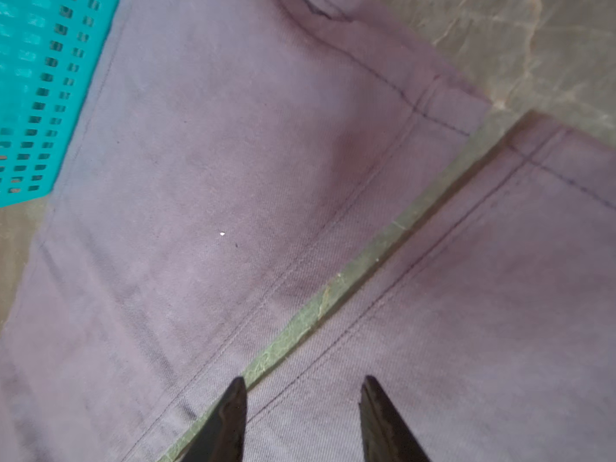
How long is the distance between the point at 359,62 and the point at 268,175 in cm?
6.5

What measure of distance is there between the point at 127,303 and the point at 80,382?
11.3 centimetres

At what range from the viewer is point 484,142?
0.11m

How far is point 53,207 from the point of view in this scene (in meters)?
0.26

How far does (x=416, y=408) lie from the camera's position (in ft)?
0.43

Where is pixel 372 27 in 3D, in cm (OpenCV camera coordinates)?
(2.8, -8.3, 12.7)

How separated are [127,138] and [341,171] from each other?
0.17 metres

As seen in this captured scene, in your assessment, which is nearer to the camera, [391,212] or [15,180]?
[391,212]

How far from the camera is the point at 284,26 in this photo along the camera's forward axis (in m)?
0.14

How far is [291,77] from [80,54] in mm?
175

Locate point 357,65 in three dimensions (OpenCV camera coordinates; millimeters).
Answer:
(22, -69, 130)

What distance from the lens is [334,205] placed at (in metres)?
0.14

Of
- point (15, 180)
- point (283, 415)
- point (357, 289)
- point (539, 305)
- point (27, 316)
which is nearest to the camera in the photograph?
point (539, 305)

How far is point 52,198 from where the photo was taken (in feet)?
0.85

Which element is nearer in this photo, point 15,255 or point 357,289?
point 357,289

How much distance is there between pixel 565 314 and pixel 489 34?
99 mm

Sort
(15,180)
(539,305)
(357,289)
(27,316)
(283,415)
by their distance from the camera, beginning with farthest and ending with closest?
1. (27,316)
2. (15,180)
3. (283,415)
4. (357,289)
5. (539,305)

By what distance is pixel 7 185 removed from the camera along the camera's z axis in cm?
22.2

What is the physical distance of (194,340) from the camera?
0.19 metres

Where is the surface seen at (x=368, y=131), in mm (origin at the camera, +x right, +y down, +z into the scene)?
(27, -42, 130)

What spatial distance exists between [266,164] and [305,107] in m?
0.03

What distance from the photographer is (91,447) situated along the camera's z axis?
255mm

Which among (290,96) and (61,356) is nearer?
(290,96)
